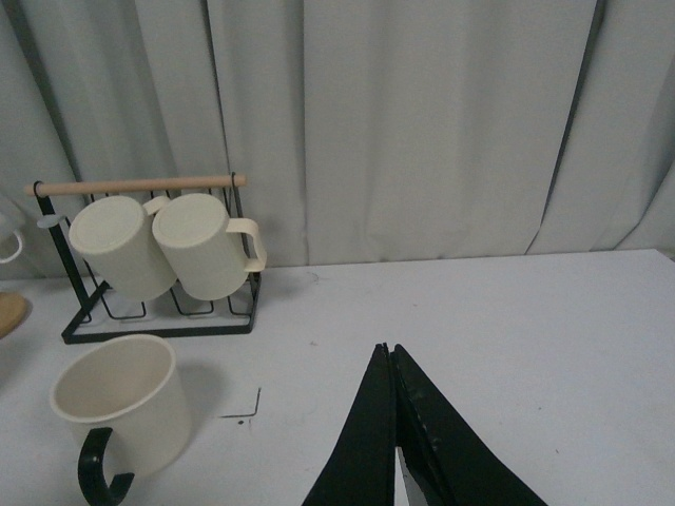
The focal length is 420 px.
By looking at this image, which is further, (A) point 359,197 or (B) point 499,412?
(A) point 359,197

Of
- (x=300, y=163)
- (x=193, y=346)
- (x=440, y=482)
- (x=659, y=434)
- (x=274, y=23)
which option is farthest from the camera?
(x=300, y=163)

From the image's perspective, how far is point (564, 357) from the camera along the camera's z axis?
457 millimetres

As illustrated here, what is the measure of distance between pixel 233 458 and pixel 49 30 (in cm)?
47.8

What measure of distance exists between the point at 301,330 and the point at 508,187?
1.082 feet

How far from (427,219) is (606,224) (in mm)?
265

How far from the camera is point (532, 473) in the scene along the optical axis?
13.57 inches

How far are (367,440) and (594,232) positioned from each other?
66.1 cm

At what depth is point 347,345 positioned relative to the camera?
0.484 meters

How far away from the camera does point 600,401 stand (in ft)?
1.333

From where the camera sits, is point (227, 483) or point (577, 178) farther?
point (577, 178)

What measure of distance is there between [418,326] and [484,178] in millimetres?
212

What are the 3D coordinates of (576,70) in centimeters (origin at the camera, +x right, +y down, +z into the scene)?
(26.7, -21.1, 46.7)

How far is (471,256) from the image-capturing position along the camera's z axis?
631mm

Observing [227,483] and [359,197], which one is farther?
[359,197]

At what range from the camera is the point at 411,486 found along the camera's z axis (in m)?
0.078

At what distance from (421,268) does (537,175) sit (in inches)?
7.81

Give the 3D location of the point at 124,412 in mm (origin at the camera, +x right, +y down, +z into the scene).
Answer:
(-155, 112, 303)

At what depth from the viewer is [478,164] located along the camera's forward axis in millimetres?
534

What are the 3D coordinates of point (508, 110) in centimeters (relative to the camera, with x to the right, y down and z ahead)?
(20.2, -17.5, 49.3)

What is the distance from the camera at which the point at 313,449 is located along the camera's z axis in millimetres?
369

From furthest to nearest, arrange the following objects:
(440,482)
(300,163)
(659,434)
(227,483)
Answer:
(300,163) → (659,434) → (227,483) → (440,482)

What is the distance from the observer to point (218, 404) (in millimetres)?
415
